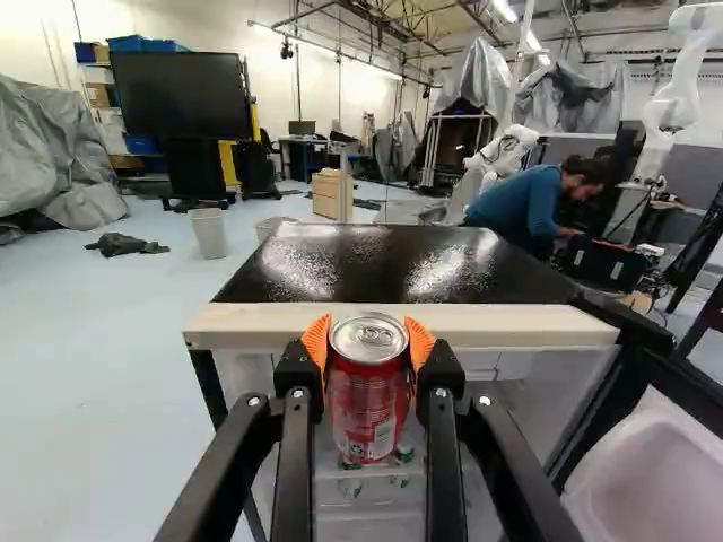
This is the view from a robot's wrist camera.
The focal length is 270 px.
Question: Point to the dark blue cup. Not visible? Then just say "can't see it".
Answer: can't see it

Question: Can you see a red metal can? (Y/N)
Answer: Y

